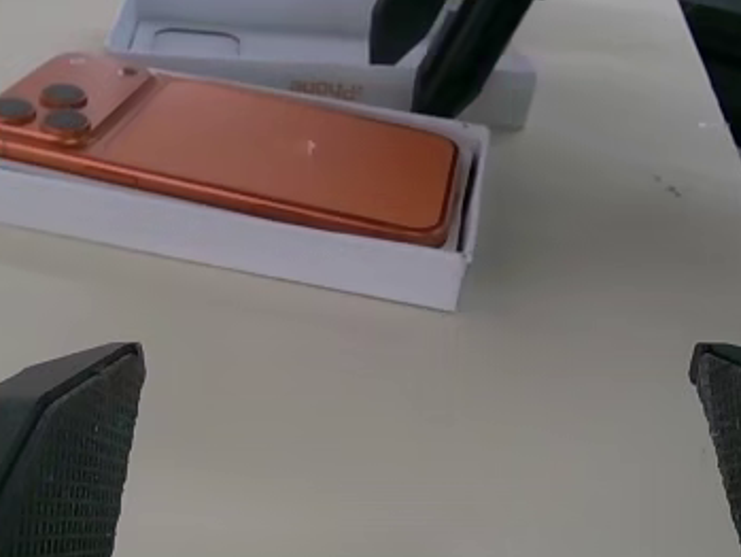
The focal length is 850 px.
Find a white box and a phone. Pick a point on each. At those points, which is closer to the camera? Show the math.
White box: pixel (253, 32), depth ≈ 39.8 cm
Phone: pixel (98, 117), depth ≈ 27.1 cm
Comparison: 27.1 < 39.8
Closer: phone
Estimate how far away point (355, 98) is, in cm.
34.7
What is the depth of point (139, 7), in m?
0.404
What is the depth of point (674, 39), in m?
0.483
